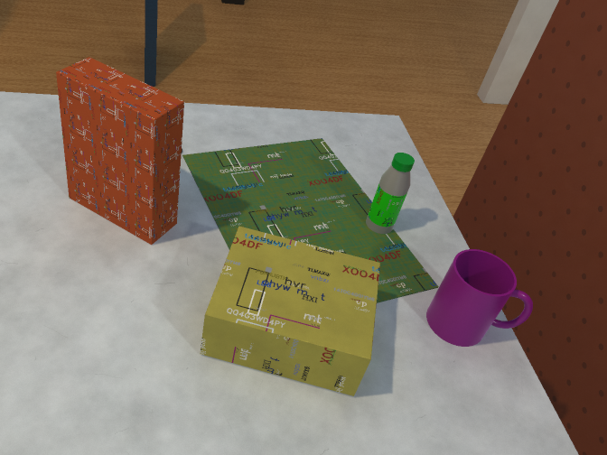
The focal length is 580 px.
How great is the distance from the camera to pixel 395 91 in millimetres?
2613

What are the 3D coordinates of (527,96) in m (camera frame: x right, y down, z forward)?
(0.442, -0.261, 1.194)

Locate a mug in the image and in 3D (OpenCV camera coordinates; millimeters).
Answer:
(470, 306), at (205, 98, 738)

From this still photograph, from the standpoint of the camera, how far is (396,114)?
246.7 centimetres

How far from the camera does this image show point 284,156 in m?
1.024

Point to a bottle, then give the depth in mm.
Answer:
[390,194], 870 mm

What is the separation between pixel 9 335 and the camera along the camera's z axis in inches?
26.05

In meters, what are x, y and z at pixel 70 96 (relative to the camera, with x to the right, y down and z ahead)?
(-0.294, -0.166, 0.722)

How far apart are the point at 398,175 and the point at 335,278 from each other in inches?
8.41

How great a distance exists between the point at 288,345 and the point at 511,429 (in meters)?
0.288

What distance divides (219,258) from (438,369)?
32.6 centimetres

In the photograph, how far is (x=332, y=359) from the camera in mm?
655

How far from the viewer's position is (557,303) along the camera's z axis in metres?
1.096

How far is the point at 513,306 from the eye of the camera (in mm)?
1222

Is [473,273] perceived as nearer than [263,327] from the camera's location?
No

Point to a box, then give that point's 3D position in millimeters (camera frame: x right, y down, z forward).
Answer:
(294, 311), at (-11, 96, 671)

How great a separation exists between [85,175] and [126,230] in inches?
3.77

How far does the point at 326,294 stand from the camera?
2.296 ft

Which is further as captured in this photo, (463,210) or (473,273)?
(463,210)

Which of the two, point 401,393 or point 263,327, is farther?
point 401,393
